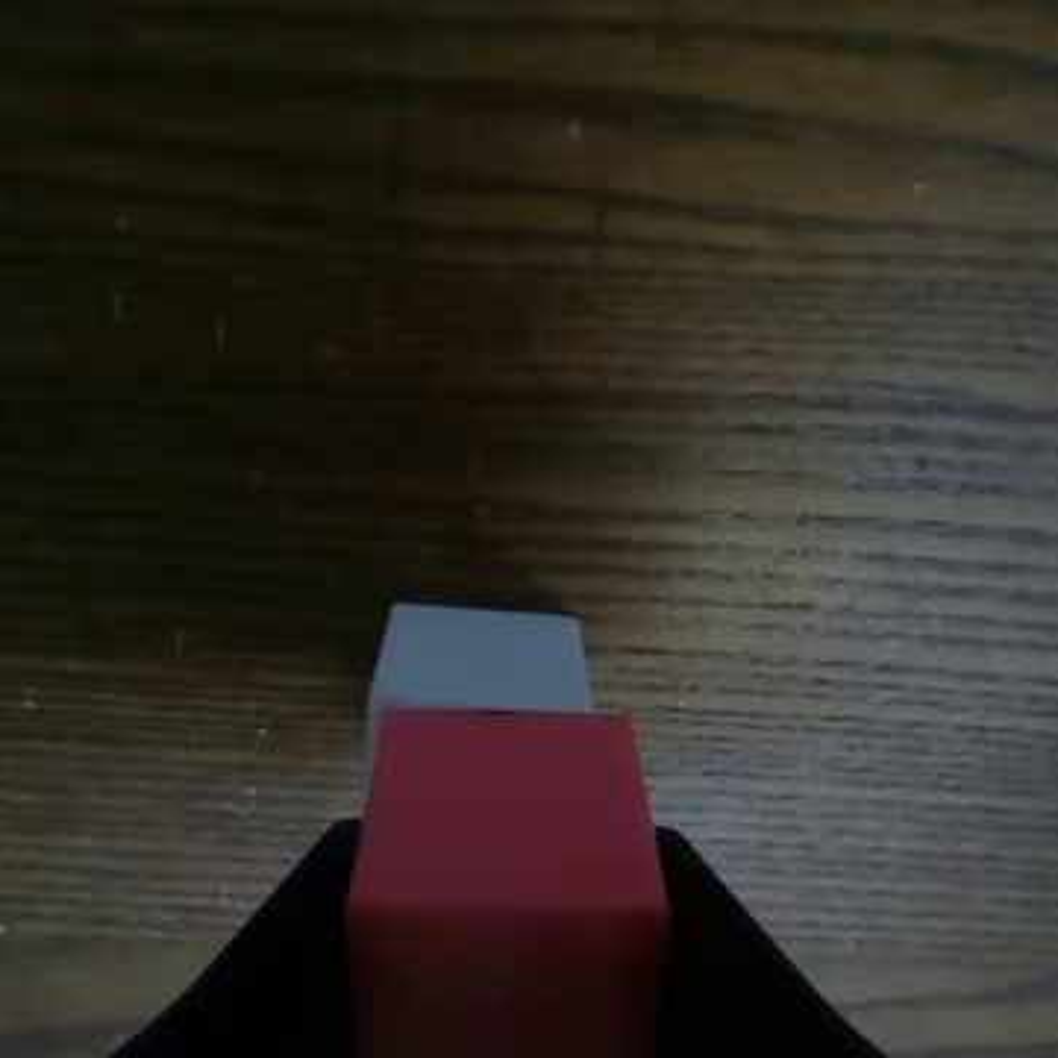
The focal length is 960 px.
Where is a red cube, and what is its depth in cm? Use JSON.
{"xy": [504, 906], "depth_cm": 7.6}
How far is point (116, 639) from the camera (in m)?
0.133
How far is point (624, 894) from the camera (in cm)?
7.8
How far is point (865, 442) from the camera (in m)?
0.124
